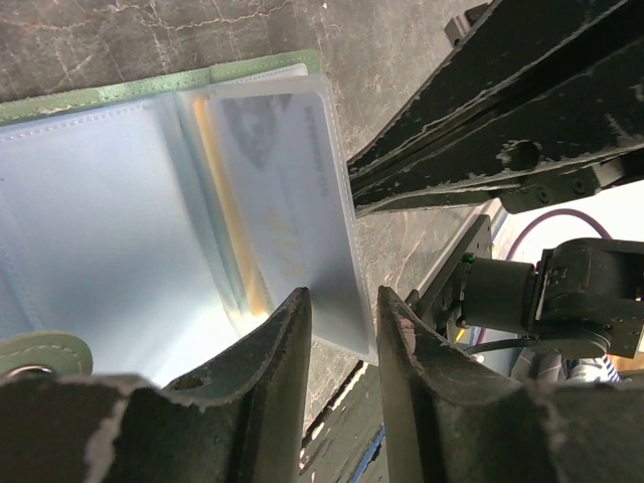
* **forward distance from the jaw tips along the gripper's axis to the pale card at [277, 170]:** 0.018 metres
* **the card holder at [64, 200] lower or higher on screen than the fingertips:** Higher
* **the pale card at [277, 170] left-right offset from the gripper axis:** Left by 0.019 metres
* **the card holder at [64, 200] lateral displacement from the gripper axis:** Left by 0.070 metres
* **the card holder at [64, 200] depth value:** 0.110 metres
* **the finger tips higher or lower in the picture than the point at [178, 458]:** Higher
